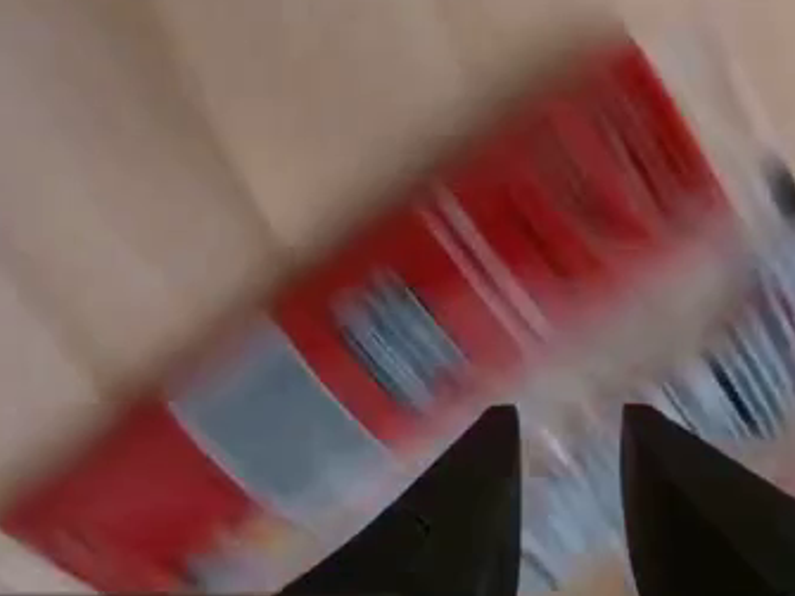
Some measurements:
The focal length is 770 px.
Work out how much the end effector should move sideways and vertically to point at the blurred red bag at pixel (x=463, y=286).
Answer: 1.9 cm to the left, then 0.6 cm up
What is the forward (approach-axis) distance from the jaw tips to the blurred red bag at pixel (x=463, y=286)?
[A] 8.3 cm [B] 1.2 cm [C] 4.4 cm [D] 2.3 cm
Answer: C
